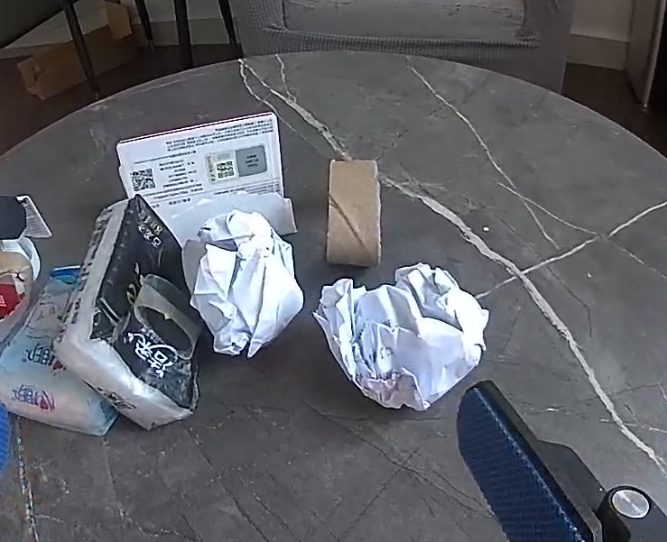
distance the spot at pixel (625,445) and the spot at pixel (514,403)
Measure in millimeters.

47 millimeters

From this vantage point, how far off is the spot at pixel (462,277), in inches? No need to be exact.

9 inches

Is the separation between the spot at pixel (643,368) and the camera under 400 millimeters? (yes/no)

yes

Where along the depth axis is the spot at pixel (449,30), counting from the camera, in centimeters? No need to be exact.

98 centimeters

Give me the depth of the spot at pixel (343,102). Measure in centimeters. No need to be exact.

35 centimeters

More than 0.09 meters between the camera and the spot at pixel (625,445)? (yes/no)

yes

